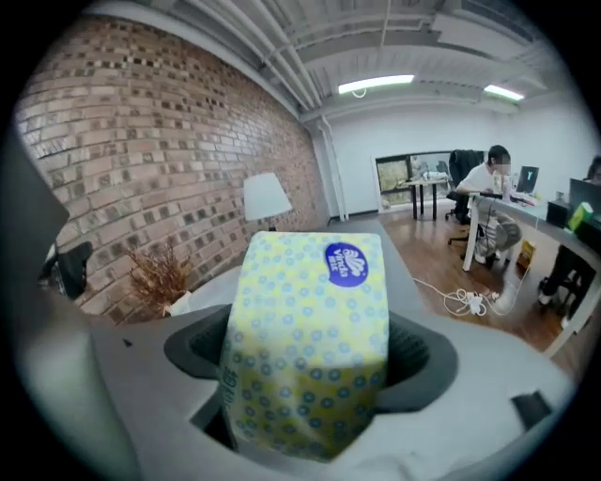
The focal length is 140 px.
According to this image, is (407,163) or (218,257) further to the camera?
(407,163)

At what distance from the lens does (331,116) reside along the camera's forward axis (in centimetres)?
238.1

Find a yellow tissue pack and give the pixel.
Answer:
(310,338)

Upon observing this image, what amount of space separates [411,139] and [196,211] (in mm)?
4042

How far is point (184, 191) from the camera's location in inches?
20.96

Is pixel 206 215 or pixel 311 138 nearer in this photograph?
pixel 206 215

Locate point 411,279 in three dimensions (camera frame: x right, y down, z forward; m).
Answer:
(0.277, 0.103, 0.297)

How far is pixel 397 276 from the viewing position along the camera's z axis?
1.067 ft

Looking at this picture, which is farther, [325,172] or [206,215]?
[325,172]

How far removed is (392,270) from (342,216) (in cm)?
330.8

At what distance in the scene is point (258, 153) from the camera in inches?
43.76

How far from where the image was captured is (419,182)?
1969 mm

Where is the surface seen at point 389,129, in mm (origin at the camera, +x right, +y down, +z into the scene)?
(1974, -2476, 2416)

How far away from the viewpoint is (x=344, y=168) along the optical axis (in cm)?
315.4

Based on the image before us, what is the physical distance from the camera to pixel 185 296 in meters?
0.345

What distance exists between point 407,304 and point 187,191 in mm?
901

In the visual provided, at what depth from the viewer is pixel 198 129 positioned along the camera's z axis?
0.574 metres

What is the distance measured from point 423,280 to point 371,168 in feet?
9.454
